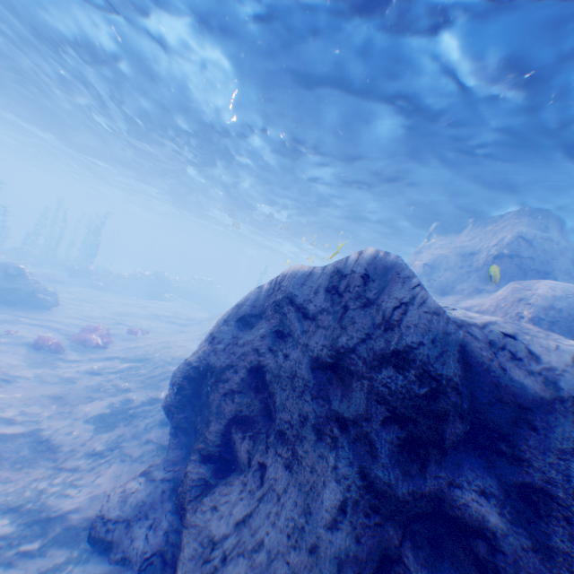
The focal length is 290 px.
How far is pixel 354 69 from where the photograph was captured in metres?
8.42

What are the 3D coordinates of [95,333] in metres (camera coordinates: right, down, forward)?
(-10.03, 2.42, 15.04)

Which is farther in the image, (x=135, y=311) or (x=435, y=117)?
(x=135, y=311)

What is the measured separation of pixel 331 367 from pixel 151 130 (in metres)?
19.5

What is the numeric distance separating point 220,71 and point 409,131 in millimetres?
7162

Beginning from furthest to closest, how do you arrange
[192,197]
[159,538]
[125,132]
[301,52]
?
[192,197]
[125,132]
[301,52]
[159,538]

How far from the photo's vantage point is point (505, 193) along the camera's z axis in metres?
11.7

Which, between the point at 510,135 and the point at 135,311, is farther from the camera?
the point at 135,311

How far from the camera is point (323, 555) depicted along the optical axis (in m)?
3.29

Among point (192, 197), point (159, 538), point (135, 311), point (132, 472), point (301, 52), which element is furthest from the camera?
point (192, 197)

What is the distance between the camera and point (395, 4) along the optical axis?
253 inches

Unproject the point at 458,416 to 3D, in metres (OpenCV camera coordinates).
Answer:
(2.07, 1.56, 3.46)

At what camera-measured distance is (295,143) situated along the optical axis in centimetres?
1352

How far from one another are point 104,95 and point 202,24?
10.0 m

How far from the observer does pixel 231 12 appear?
26.1ft

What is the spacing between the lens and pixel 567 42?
6.01m

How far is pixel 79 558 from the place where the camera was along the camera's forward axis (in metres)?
5.07

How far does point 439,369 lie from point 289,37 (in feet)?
31.1

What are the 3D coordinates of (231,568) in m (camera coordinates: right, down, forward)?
(-0.66, 3.38, 3.45)

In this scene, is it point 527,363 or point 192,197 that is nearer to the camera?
point 527,363

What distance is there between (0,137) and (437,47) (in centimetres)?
4982

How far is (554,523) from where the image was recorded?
300cm

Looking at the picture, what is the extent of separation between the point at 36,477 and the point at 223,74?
520 inches
